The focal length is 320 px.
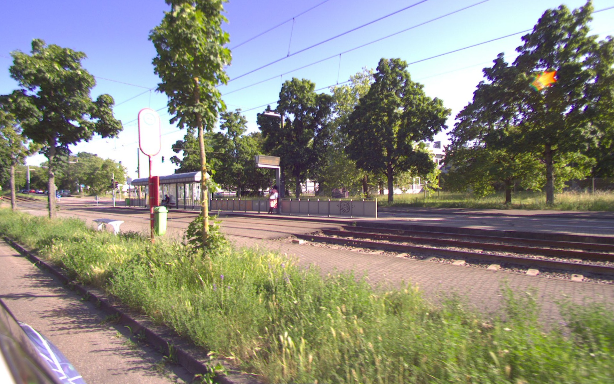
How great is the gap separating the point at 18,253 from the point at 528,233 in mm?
14552

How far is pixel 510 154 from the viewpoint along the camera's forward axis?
85.7 feet

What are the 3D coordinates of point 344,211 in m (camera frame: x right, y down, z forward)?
(2.14, 1.01, 16.28)

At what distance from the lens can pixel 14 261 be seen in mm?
7507

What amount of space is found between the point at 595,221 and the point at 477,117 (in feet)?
42.5

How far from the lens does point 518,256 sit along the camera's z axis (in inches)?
287

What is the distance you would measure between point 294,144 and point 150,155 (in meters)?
26.7

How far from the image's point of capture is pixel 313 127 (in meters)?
37.0

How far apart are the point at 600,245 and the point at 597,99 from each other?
16.9 m

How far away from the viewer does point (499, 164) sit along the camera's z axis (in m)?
26.5

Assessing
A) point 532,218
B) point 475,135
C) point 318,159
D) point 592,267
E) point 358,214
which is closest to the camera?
point 592,267

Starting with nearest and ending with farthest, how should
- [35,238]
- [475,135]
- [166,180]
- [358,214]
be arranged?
[35,238] → [358,214] → [475,135] → [166,180]

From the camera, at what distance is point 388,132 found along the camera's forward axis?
2682cm

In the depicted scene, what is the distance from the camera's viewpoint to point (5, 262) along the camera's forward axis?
7.44 metres

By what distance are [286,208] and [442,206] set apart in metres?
13.3

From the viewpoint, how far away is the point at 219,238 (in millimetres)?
9612

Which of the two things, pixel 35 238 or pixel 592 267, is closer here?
pixel 592 267

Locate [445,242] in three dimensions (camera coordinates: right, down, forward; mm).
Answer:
(4132, 1437, 9178)

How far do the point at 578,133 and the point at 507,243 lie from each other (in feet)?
57.7

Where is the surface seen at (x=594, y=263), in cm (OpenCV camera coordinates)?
(597, 145, 653)

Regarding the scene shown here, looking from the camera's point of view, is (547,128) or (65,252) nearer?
(65,252)

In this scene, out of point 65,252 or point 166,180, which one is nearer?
point 65,252

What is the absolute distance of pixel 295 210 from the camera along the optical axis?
61.0 ft
